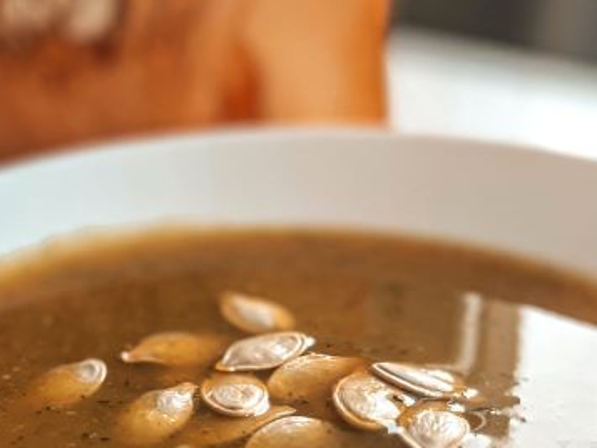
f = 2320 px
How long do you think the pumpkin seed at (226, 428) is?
Roughly 2.4 cm.
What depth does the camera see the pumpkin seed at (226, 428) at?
Roughly 45.2 cm from the viewpoint.
